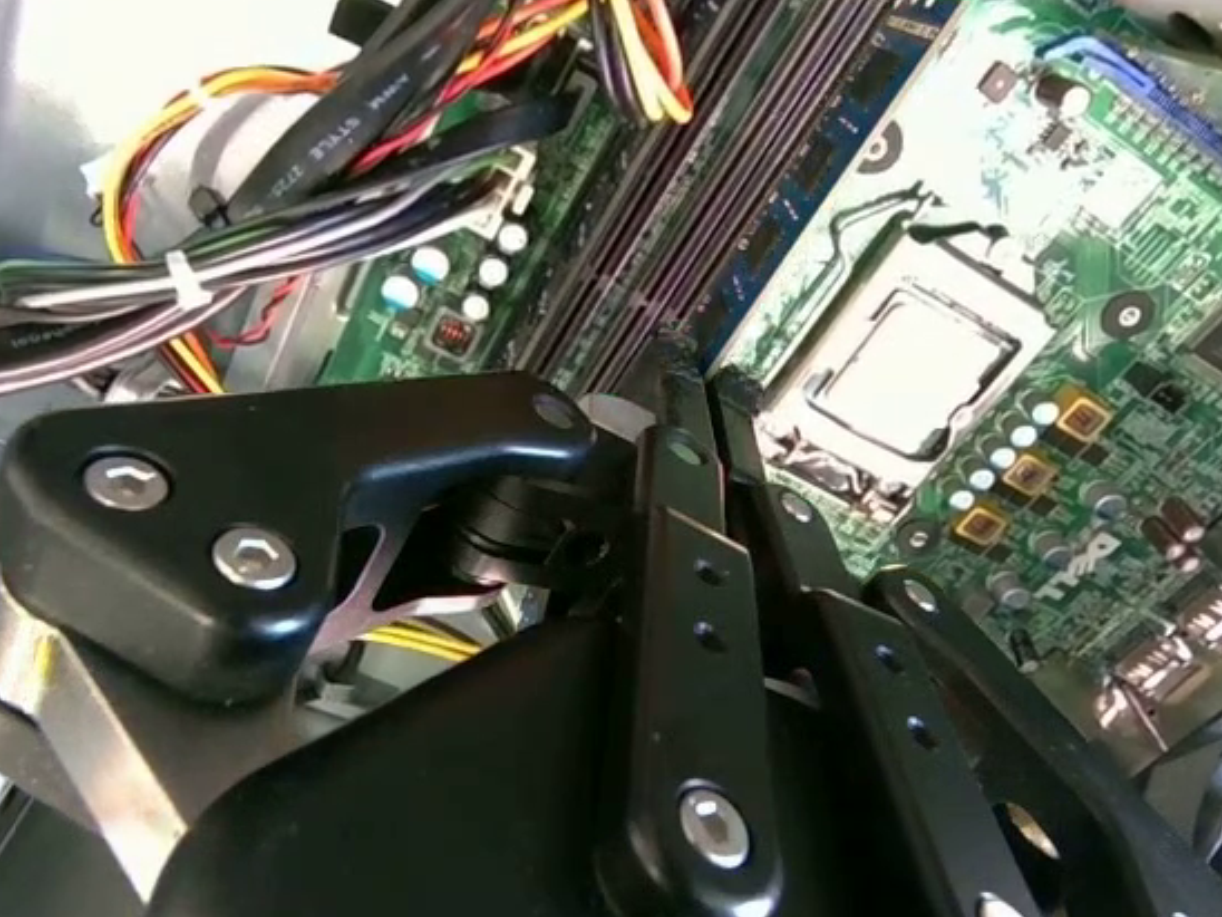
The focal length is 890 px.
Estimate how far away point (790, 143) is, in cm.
17.6
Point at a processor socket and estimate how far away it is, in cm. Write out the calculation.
Pixel: (922, 342)
Endpoints: (834, 462), (982, 267)
Size in the image = sqrt((982 - 834)**2 + (462 - 267)**2) = 245 px
Physical size ~ 5.6 cm
Depth = focal length * physical size / size in the image = 890 * 5.6 / 245 = 20.3 cm
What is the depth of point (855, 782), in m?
0.080
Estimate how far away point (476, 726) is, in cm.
7.2
